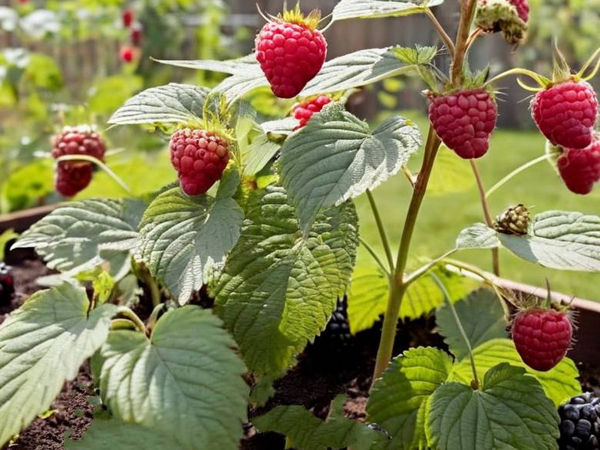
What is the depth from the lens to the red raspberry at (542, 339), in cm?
25.0
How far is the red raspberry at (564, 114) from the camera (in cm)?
22.3
